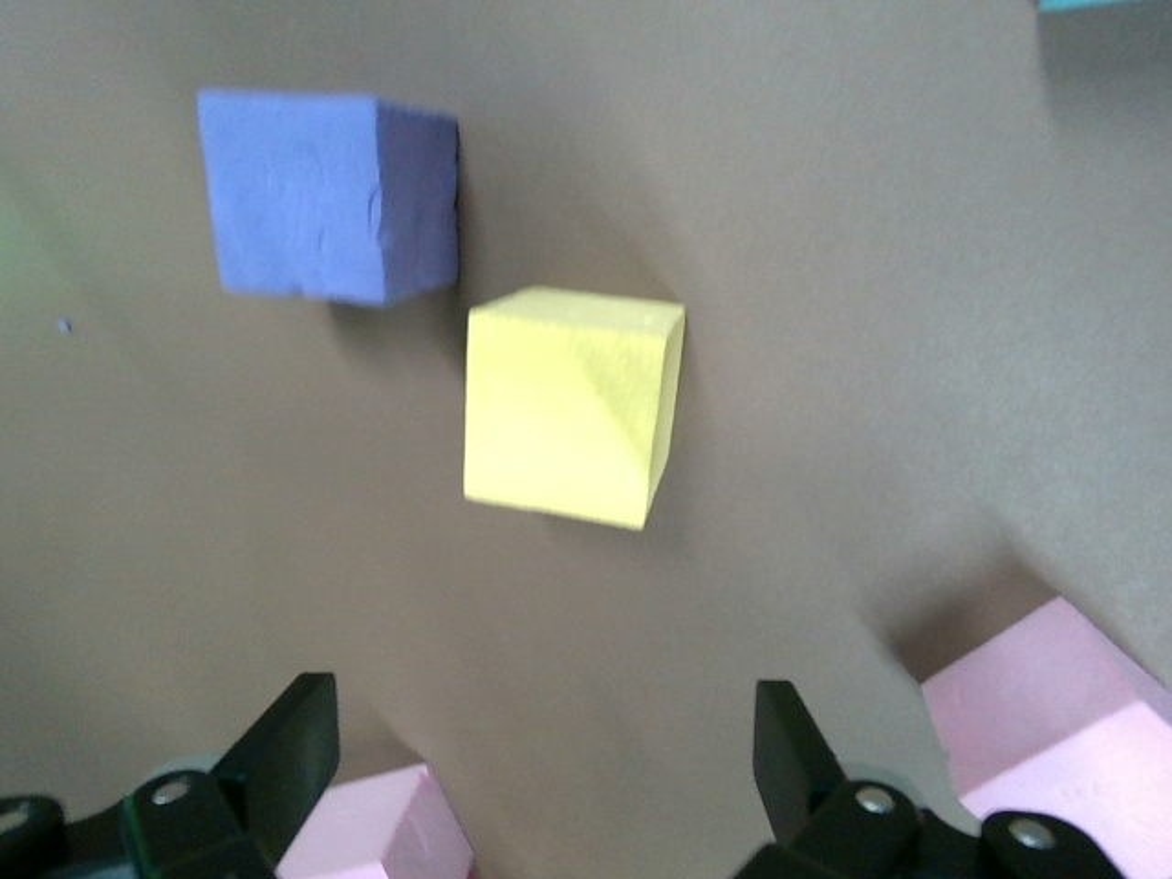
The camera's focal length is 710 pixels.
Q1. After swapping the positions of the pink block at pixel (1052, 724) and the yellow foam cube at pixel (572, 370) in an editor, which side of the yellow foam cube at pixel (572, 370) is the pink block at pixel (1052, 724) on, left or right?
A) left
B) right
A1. A

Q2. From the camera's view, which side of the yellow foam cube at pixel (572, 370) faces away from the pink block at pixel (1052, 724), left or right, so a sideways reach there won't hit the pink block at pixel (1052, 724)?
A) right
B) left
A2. B

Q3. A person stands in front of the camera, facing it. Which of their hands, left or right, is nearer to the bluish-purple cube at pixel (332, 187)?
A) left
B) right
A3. B

